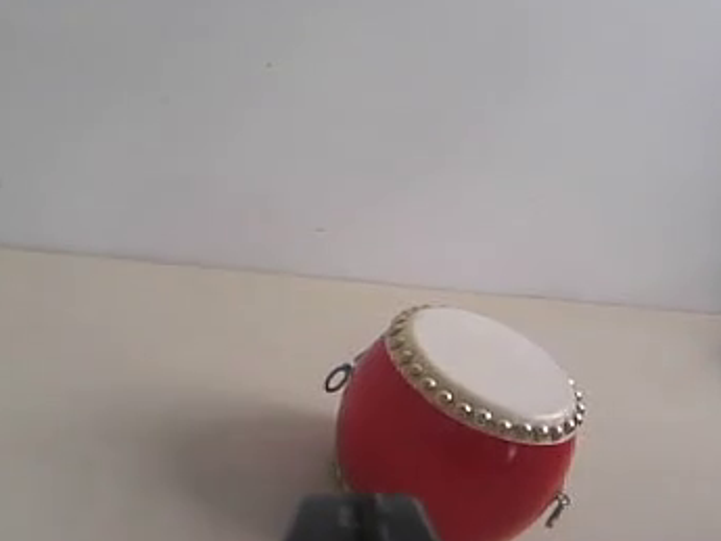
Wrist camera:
The spot at (494,143) or the spot at (354,418): which one is nearer the camera? Answer in a sentence.
Answer:
The nearer to the camera, of the spot at (494,143) and the spot at (354,418), is the spot at (354,418).
In this picture, how far from the camera is the drum at (456,427)? Answer in a sentence.
Answer:
The camera is separated from the drum at (456,427) by 53.2 centimeters.
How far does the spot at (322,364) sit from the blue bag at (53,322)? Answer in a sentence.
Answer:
I can't answer that: there isn't a blue bag in the photo.
